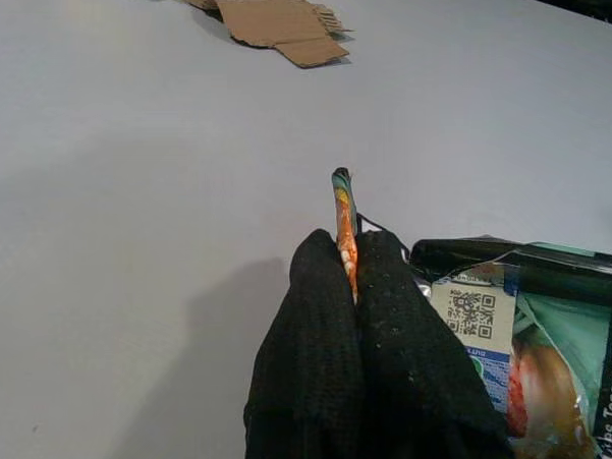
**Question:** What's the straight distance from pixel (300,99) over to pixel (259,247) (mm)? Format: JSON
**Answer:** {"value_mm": 107}

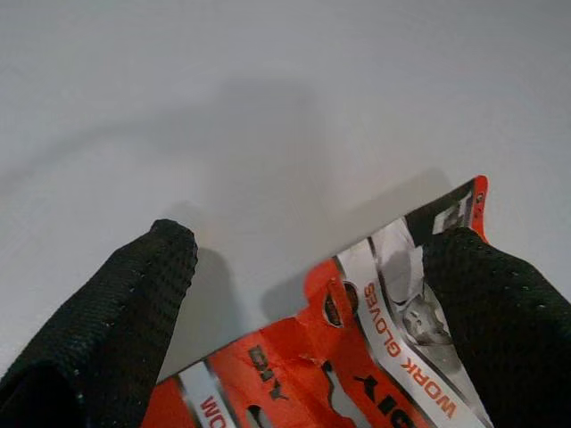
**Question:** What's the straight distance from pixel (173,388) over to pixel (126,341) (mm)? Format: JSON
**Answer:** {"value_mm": 36}

